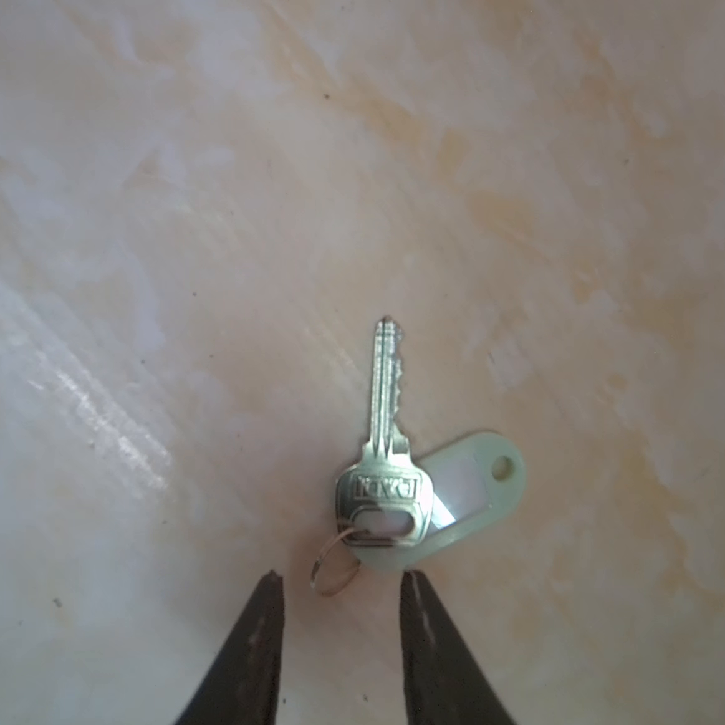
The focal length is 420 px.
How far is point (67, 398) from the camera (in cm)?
9.2
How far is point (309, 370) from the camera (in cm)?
10.0
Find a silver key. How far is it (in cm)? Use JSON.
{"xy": [382, 484], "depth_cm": 10.7}
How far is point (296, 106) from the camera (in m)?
0.092
